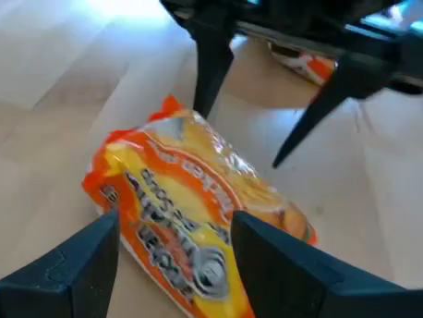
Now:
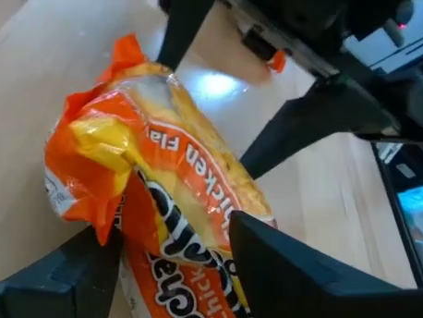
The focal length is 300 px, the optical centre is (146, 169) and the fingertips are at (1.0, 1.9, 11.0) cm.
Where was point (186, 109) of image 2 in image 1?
[193, 137]
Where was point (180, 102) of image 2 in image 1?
[190, 133]
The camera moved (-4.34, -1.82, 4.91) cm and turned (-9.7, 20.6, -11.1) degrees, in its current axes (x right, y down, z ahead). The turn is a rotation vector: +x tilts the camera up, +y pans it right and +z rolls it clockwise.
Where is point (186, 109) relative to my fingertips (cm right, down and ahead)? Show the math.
In image 1: (193, 137)
Lens distortion: small
Corrected for the turn = (193, 137) rotated by (9.7, -20.6, 11.1) degrees = (95, 83)
Shift in x = 95 - 186 = -91 px
Pixels from centre = 95 - 146 = -51 px
Depth = (focal length * move right - pixels from centre * move ahead) / shift = (300 * (-4.34) - (-51) * 4.91) / (-91) = (-1302 - (-250.41)) / (-91) = -1051.59 / (-91) = 11.6 cm
Right of the camera = (x - centre x) * depth / focal length = (186 - 146) * 11.6 / 300 = 1.5 cm
Down from the camera = (y - centre y) * depth / focal length = (109 - 169) * 11.6 / 300 = -2.3 cm
Offset = (right, down, depth) - fingertips = (1.5, -2.3, 11.6) - (1.0, 1.9, 11.0) = (0.5, -4.2, 0.6) cm
Between the fingers? no
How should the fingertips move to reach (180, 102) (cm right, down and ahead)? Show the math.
In image 1: (190, 133)
Lens distortion: small
Corrected for the turn = (190, 133) rotated by (9.7, -20.6, 11.1) degrees = (93, 78)
Shift in x = 93 - 180 = -87 px
Pixels from centre = 93 - 146 = -53 px
Depth = (focal length * move right - pixels from centre * move ahead) / shift = (300 * (-4.34) - (-53) * 4.91) / (-87) = (-1302 - (-260.23)) / (-87) = -1041.77 / (-87) = 12.0 cm
Right of the camera = (x - centre x) * depth / focal length = (180 - 146) * 12.0 / 300 = 1.4 cm
Down from the camera = (y - centre y) * depth / focal length = (102 - 169) * 12.0 / 300 = -2.7 cm
Offset = (right, down, depth) - fingertips = (1.4, -2.7, 12.0) - (1.0, 1.9, 11.0) = (0.4, -4.6, 1.0) cm
Between the fingers? no
